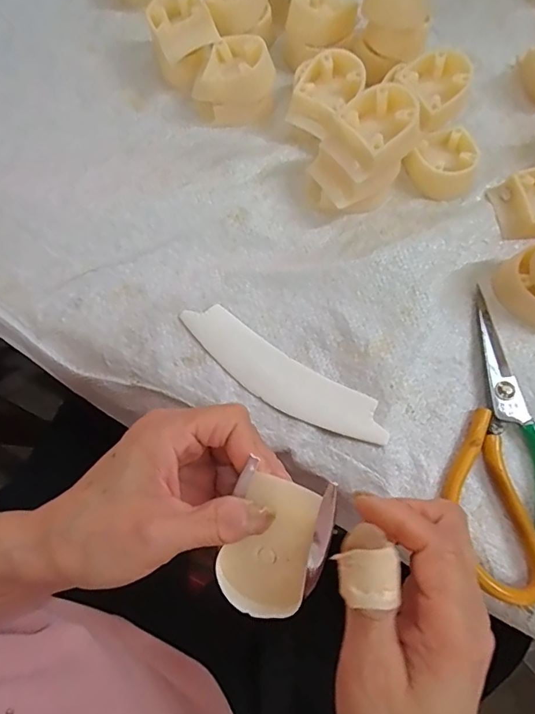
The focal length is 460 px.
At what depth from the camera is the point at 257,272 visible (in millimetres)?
334

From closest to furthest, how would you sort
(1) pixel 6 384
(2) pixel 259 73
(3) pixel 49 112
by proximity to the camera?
(2) pixel 259 73, (3) pixel 49 112, (1) pixel 6 384

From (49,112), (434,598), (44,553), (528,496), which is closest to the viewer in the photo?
(434,598)

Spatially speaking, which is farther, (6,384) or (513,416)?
(6,384)

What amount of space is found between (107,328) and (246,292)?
10.1 cm

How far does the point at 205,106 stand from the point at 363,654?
0.381 metres

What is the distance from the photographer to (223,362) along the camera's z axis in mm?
312

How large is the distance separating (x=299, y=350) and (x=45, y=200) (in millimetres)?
220

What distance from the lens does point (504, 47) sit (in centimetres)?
40.5

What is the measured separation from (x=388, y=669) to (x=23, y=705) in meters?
0.184

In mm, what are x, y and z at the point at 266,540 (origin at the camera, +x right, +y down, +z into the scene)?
(0, 86, 216)

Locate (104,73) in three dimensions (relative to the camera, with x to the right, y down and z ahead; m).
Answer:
(-0.143, -0.249, 0.404)

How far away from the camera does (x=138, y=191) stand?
347 mm

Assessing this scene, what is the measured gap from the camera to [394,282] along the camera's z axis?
0.321m

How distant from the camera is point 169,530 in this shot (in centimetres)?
18.9

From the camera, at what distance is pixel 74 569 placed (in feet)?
0.613

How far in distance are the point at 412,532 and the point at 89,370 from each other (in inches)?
9.38

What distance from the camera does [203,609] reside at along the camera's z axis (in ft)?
1.328

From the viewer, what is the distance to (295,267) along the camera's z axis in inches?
13.18

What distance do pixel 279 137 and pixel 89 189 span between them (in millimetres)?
156

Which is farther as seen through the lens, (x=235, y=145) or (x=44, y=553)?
(x=235, y=145)

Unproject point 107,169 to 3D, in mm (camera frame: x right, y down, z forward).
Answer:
(-124, -146, 357)

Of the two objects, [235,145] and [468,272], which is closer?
[468,272]
